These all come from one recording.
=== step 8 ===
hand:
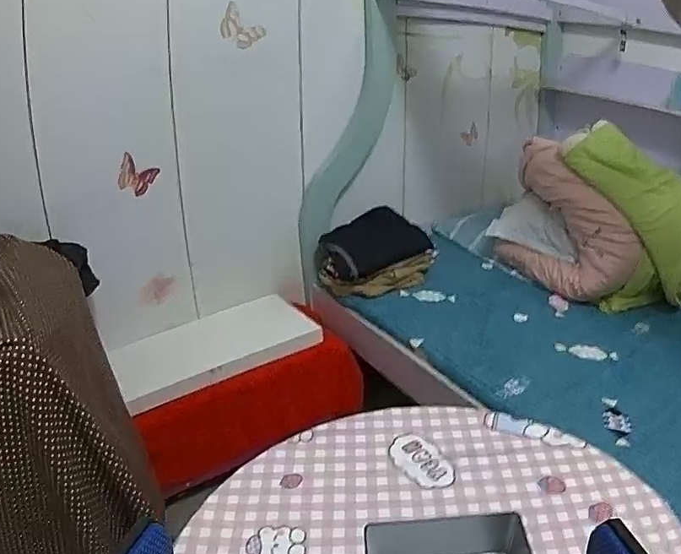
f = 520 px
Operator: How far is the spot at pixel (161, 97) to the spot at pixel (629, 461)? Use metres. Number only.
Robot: 1.5
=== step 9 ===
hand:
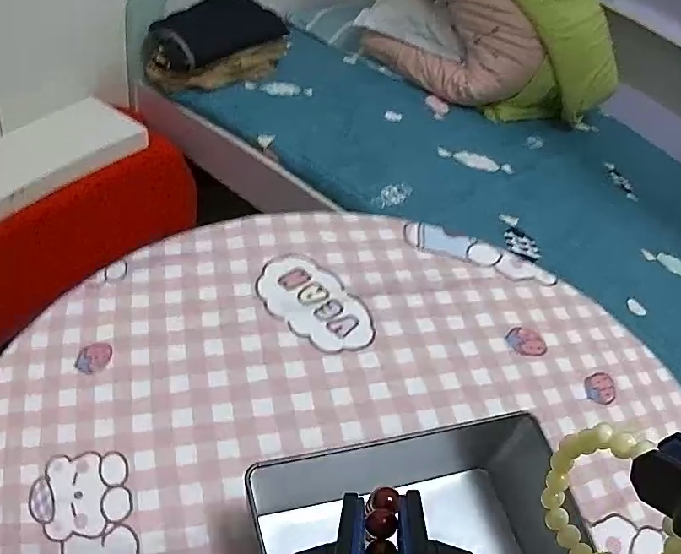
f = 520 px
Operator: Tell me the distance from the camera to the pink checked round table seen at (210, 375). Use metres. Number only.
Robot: 0.3
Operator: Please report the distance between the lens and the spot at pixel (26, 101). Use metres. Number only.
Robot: 1.1
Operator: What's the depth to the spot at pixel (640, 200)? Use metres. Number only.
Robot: 1.2
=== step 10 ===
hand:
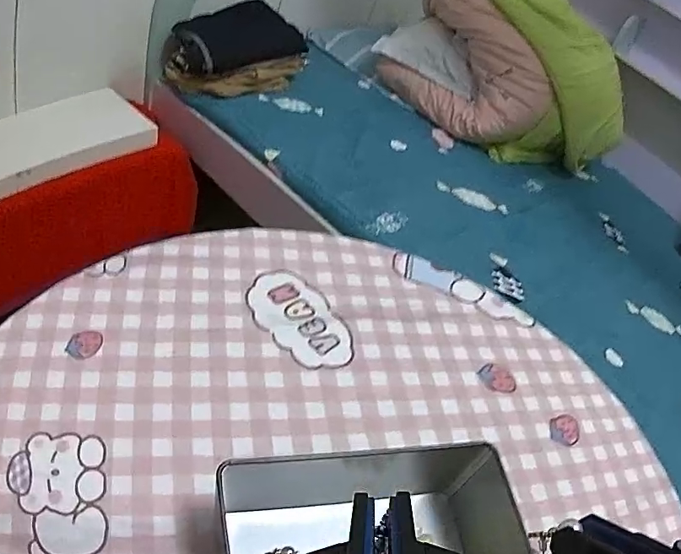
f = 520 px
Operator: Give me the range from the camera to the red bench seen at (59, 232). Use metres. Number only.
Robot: 1.0
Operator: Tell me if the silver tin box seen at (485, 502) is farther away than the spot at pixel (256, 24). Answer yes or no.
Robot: no
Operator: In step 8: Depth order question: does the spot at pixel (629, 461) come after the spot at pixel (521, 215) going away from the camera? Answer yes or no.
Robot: no
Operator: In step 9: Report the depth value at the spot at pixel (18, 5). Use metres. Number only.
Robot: 0.9
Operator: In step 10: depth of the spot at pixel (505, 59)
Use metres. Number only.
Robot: 1.2
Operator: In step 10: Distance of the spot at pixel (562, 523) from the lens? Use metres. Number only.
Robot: 0.2
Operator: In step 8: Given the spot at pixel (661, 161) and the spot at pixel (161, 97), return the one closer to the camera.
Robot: spot at pixel (161, 97)
